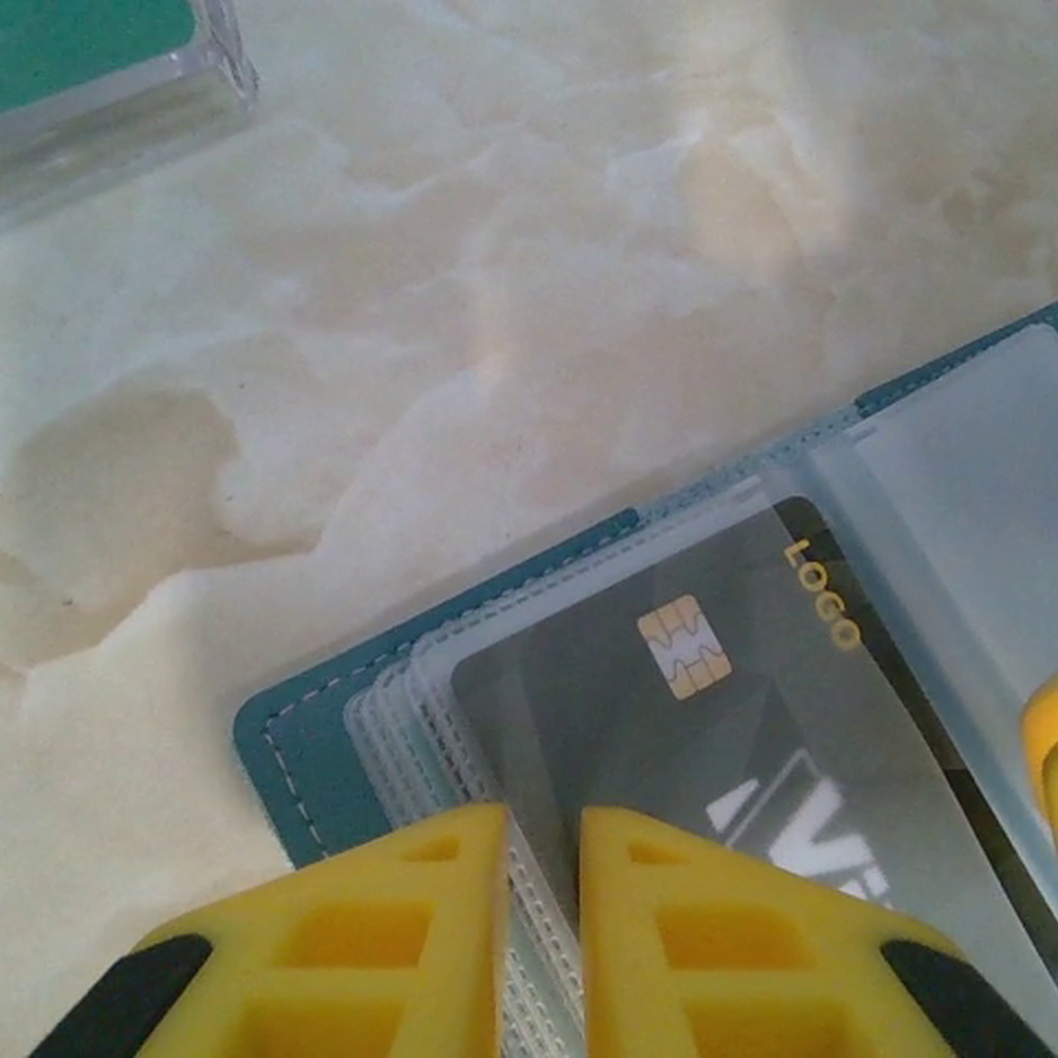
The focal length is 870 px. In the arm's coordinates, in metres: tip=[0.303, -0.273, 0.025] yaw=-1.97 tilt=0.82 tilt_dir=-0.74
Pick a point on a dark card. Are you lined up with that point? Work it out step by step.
Dark card: at (772, 730)
Spot straight below the gripper: (538, 852)
Gap right in the picture ≈ 0.029 m
Gap up in the picture ≈ 0.014 m
Picture right, in the arm's axes = (cos(yaw), sin(yaw)) = (cos(-1.97), sin(-1.97)) = (-0.389, -0.921)
Picture up, in the arm's axes = (-sin(yaw), cos(yaw)) = (0.921, -0.389)
Move = gap right × picture right + gap up × picture up = 0.029 × (-0.389, -0.921) + 0.014 × (0.921, -0.389) = (0.002, -0.032) m
New position = tip + move = (0.303, -0.273) + (0.002, -0.032) = (0.305, -0.305) m
Distance to move = √(0.002² + (-0.032)²) = 0.032 m
Lined up (within 0.02 m)? 0.032 ≥ 0.02, so no
